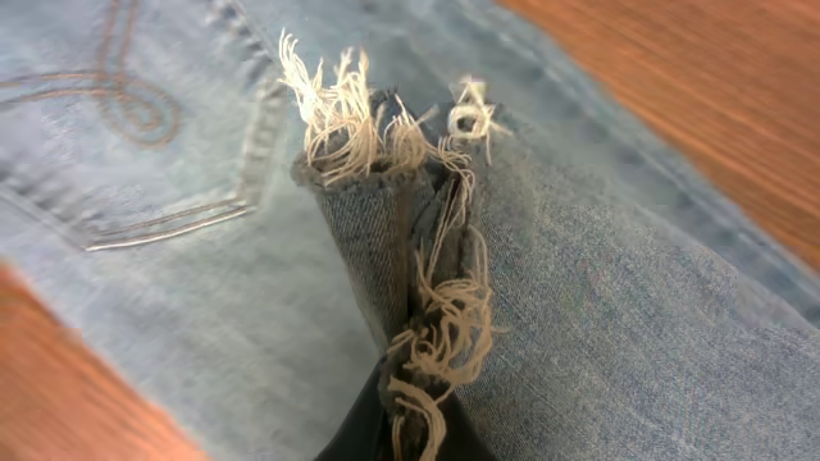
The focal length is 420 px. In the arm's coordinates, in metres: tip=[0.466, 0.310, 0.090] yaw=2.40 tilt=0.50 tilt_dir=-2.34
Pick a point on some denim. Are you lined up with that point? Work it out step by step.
Denim: pixel (212, 275)
Spot straight below the gripper: (403, 320)
Error right in the image ≈ -0.088 m
Error up in the image ≈ 0.019 m
Image right, in the arm's axes = (cos(yaw), sin(yaw)) = (cos(2.40), sin(2.40)) = (-0.737, 0.675)
Image up, in the arm's axes = (-sin(yaw), cos(yaw)) = (-0.675, -0.737)
Move = error right × image right + error up × image up = -0.088 × (-0.737, 0.675) + 0.019 × (-0.675, -0.737) = (0.052, -0.073) m
New position = tip + move = (0.466, 0.310) + (0.052, -0.073) = (0.518, 0.237) m
Length of the move = √(0.052² + (-0.073)²) = 0.090 m
Lined up (within 0.02 m)? 0.090 ≥ 0.02, so no
